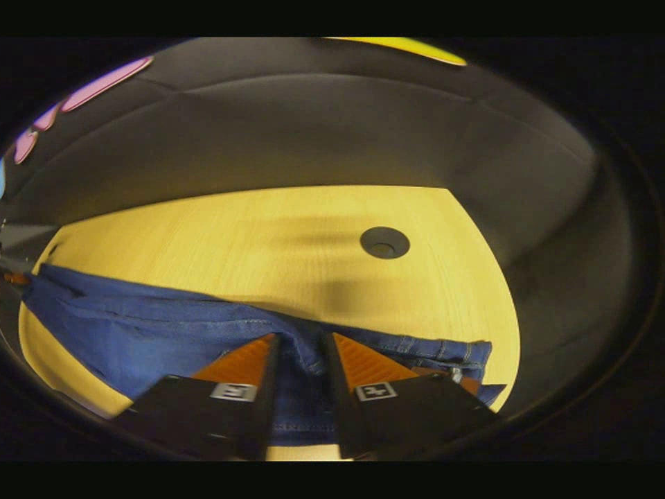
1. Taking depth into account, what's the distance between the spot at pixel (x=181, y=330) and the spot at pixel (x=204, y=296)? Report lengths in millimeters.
About 53 millimeters apart.
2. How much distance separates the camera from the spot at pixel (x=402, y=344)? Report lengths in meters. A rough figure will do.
About 0.15 meters.
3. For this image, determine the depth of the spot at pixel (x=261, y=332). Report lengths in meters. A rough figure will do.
The depth is 0.15 meters.
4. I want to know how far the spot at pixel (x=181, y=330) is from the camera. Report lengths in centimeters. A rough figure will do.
The camera is 14 centimeters from the spot at pixel (x=181, y=330).
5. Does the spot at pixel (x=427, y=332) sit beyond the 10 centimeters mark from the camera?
yes
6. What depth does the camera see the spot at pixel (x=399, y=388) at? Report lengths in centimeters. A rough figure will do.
Roughly 6 centimeters.
